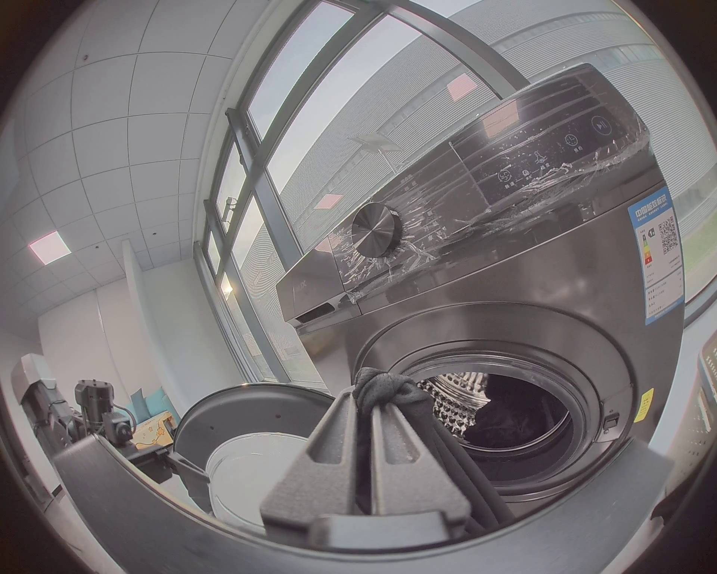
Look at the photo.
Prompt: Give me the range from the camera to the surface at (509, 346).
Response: 6.6 inches

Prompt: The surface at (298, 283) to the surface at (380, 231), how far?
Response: 7.9 inches

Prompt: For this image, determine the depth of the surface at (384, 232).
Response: 7.6 inches

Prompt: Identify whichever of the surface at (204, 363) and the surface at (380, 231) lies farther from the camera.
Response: the surface at (204, 363)

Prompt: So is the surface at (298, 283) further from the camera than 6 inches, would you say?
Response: yes

